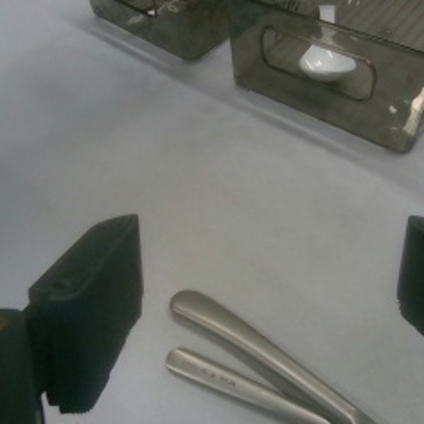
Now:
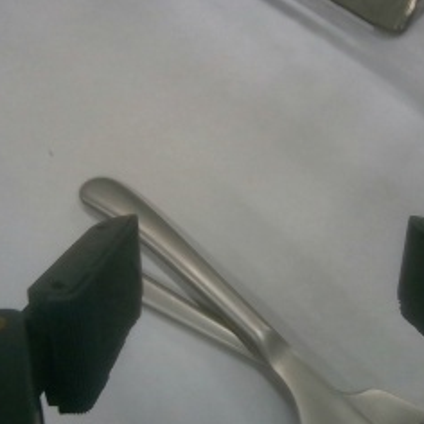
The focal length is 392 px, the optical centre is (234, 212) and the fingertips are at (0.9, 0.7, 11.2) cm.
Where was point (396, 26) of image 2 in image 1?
[403, 146]
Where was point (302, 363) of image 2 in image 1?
out of view
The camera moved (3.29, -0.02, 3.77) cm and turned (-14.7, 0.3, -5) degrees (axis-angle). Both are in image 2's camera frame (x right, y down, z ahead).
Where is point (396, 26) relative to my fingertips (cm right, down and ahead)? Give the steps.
In image 1: (403, 146)
Lens distortion: small
Without the rotation = (403, 146) rotated by (14.7, -0.3, 5) degrees = (423, 53)
Disparity in x = 423 - 396 = 27 px
Pixels from centre = 423 - 234 = 189 px
Depth = (focal length × move right - pixels from centre × move ahead) / disparity = (392 × 3.29 - 189 × 3.77) / 27 = (1289.68 - 712.53) / 27 = 577.15 / 27 = 21.4 cm
Right of the camera ≈ 8.9 cm
Down from the camera ≈ -10.3 cm
Offset = (right, down, depth) - fingertips = (8.9, -10.3, 21.4) - (0.9, 0.7, 11.2) = (8.0, -11.0, 10.2) cm
Between the fingers? no
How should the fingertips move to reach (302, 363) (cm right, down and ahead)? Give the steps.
In image 1: out of view, so can't triangulate
Depth ≈ 14.9 cm
Right of the camera = (x - centre x) × depth / focal length = (302 - 234) × 14.9 / 392 = 2.6 cm
Down from the camera = (y - centre y) × depth / focal length = (363 - 212) × 14.9 / 392 = 5.7 cm
Offset = (right, down, depth) - fingertips = (2.6, 5.7, 14.9) - (0.9, 0.7, 11.2) = (1.7, 5.0, 3.7) cm
Between the fingers? no
